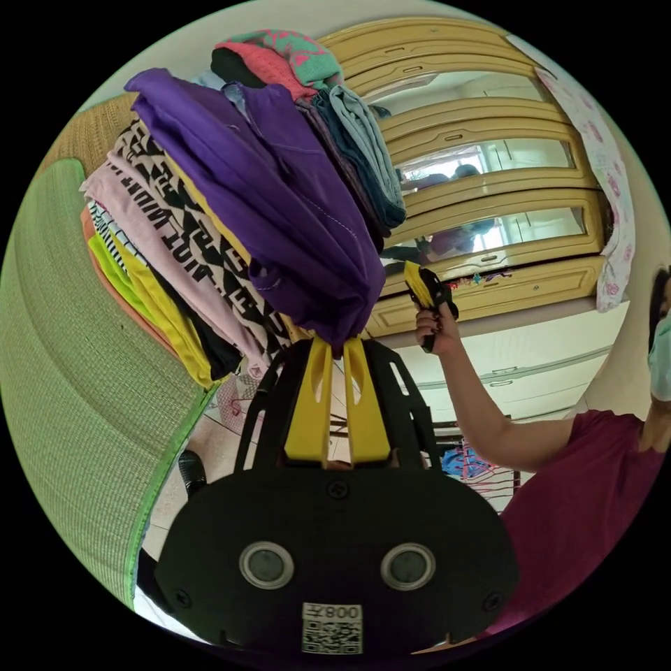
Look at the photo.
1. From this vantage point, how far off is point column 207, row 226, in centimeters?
17.8 cm
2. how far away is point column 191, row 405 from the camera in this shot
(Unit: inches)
15.6 in
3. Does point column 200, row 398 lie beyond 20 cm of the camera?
yes
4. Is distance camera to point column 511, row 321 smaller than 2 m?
yes
